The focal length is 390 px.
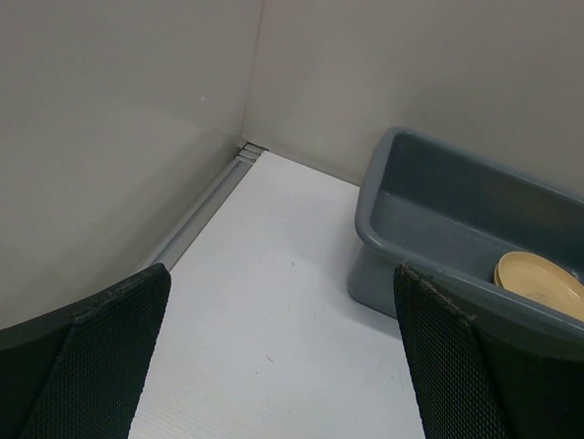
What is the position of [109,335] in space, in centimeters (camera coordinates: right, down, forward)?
(-4.8, 3.0, 10.1)

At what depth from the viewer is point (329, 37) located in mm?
680

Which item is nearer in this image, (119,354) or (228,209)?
(119,354)

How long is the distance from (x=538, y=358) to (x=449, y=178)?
2.433 feet

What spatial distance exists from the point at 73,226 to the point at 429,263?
40.7 centimetres

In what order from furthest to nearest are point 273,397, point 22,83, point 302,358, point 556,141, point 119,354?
point 556,141, point 302,358, point 273,397, point 22,83, point 119,354

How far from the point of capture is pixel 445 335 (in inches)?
3.75

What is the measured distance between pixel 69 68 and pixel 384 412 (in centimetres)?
48.9

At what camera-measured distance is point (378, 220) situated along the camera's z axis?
0.735 meters

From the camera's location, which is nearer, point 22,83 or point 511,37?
point 22,83

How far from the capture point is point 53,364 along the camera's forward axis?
0.077m

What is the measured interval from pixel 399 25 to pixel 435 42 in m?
0.067

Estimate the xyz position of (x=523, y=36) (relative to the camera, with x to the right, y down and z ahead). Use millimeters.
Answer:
(359, -284, 596)

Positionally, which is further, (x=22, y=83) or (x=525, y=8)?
(x=525, y=8)

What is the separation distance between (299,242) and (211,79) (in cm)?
29.1

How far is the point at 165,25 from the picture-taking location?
1.419 ft

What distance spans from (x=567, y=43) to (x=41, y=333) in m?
0.751

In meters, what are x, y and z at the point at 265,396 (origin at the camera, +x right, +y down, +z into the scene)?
(-0.031, 0.204, 0.442)

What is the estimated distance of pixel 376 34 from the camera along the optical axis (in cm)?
65.4

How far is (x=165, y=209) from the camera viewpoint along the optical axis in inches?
24.12

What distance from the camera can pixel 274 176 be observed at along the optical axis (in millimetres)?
767

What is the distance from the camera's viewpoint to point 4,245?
336mm

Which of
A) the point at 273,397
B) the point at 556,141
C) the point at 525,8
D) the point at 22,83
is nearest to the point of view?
the point at 22,83
